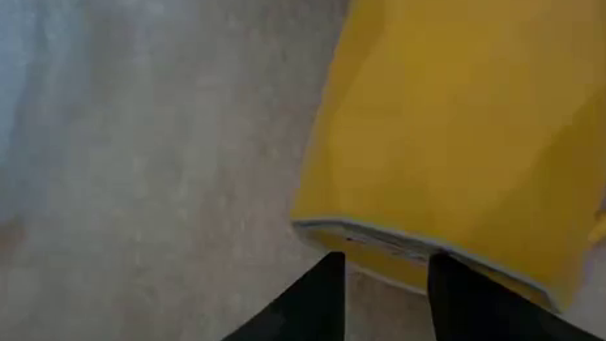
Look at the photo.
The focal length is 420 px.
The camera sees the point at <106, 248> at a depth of 19.7 centimeters.
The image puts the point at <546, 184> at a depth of 9.4 centimeters.
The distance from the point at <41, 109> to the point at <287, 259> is 17.6 centimeters.
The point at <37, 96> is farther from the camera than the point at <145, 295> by 7.9 centimeters.
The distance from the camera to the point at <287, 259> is 17.2 centimeters.
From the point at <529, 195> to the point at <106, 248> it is 17.7 centimeters.
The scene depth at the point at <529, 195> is 9.3 centimeters.
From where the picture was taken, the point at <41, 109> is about 25.3 centimeters away.
